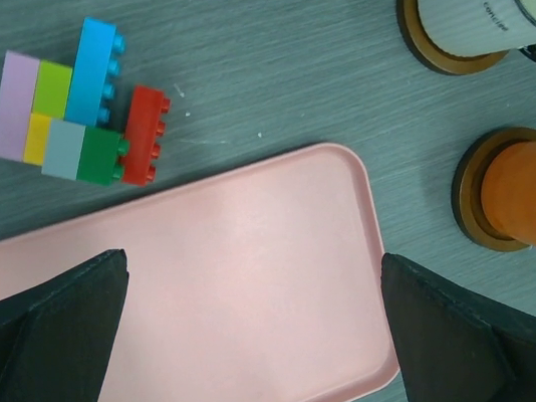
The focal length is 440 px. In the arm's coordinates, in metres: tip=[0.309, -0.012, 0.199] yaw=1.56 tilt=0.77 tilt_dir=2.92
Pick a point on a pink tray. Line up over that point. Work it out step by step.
Pink tray: at (255, 345)
Spot straight below the gripper: (207, 199)
Gap right in the picture ≈ 0.039 m
Gap up in the picture ≈ -0.122 m
Picture right, in the arm's axes = (cos(yaw), sin(yaw)) = (cos(1.56), sin(1.56)) = (0.011, 1.000)
Picture up, in the arm's axes = (-sin(yaw), cos(yaw)) = (-1.000, 0.011)
Move = gap right · picture right + gap up · picture up = 0.039 · (0.011, 1.000) + (-0.122) · (-1.000, 0.011) = (0.122, 0.038) m
Goal = tip + move = (0.309, -0.012) + (0.122, 0.038) = (0.431, 0.026) m
Length of the move = √(0.122² + 0.038²) = 0.128 m
Lined up already (within 0.02 m)? 0.128 ≥ 0.02, so no
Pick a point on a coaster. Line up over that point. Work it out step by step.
Coaster: at (468, 211)
Spot straight below the gripper: (207, 199)
Gap right in the picture ≈ 0.220 m
Gap up in the picture ≈ -0.014 m
Picture right, in the arm's axes = (cos(yaw), sin(yaw)) = (cos(1.56), sin(1.56)) = (0.011, 1.000)
Picture up, in the arm's axes = (-sin(yaw), cos(yaw)) = (-1.000, 0.011)
Move = gap right · picture right + gap up · picture up = 0.220 · (0.011, 1.000) + (-0.014) · (-1.000, 0.011) = (0.016, 0.220) m
Goal = tip + move = (0.309, -0.012) + (0.016, 0.220) = (0.325, 0.208) m
Length of the move = √(0.016² + 0.220²) = 0.221 m
Lined up already (within 0.02 m)? 0.221 ≥ 0.02, so no
